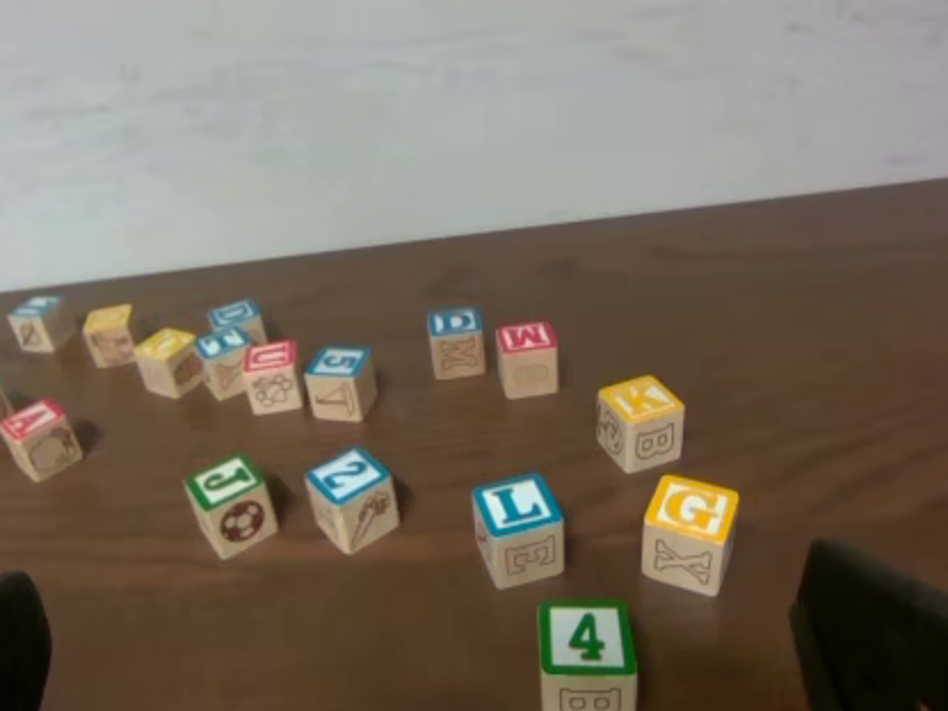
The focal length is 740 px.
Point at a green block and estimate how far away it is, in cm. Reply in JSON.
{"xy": [229, 476], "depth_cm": 34.3}
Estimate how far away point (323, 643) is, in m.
0.294
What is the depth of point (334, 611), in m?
0.307
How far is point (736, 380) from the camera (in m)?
0.404
